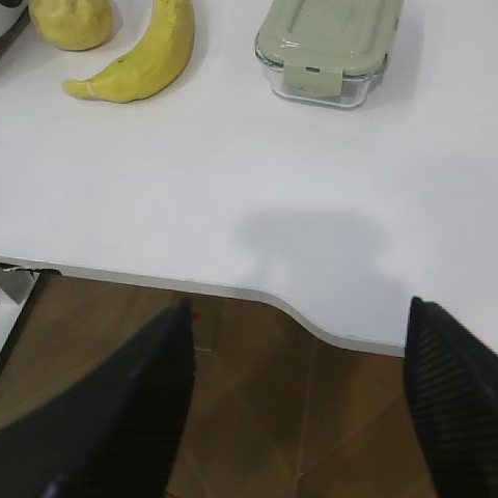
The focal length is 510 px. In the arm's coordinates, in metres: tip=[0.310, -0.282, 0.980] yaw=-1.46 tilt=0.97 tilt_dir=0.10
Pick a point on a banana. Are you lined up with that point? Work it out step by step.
Banana: at (138, 75)
Where the gripper would land if lowered straight down: (286, 454)
Gap right in the picture ≈ -0.121 m
Gap up in the picture ≈ 0.285 m
Picture right, in the arm's axes = (cos(yaw), sin(yaw)) = (cos(-1.46), sin(-1.46)) = (0.111, -0.994)
Picture up, in the arm's axes = (-sin(yaw), cos(yaw)) = (0.994, 0.111)
Move = gap right × picture right + gap up × picture up = -0.121 × (0.111, -0.994) + 0.285 × (0.994, 0.111) = (0.270, 0.152) m
Target = tip + move = (0.310, -0.282) + (0.270, 0.152) = (0.580, -0.130) m
Length of the move = √(0.270² + 0.152²) = 0.310 m
Lined up (within 0.02 m)? 0.310 ≥ 0.02, so no
